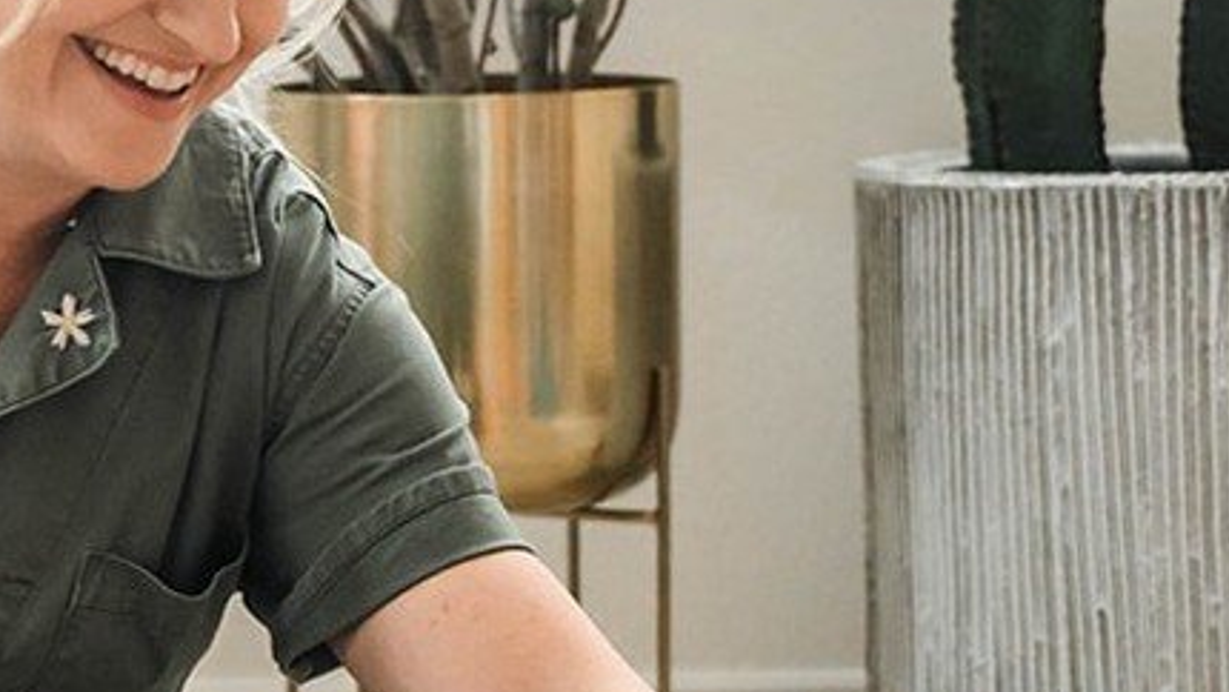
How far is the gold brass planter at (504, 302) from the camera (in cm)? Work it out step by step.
Endpoints: (531, 87), (531, 519)
Actual size: about 26.2 cm
Apparent size = 519 - 87 = 432 px
Focal length: about 3690 px
Distance from the camera = focal length * actual size / apparent size = 3690 * 26.2 / 432 = 223.8 cm
